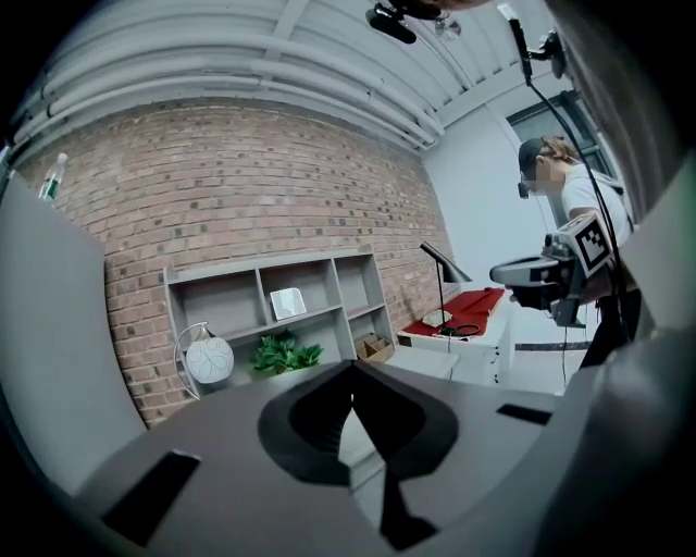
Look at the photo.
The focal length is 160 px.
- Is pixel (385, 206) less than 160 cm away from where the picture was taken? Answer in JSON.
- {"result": true}
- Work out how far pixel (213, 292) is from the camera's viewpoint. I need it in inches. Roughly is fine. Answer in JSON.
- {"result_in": 21}
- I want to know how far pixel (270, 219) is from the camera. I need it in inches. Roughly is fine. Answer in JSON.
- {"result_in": 28}
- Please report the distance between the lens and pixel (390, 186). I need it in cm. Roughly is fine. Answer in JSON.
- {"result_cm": 129}
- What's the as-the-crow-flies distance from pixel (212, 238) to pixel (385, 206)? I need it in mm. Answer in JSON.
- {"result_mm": 1146}
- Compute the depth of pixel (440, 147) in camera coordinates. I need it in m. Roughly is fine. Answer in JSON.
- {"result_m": 1.64}
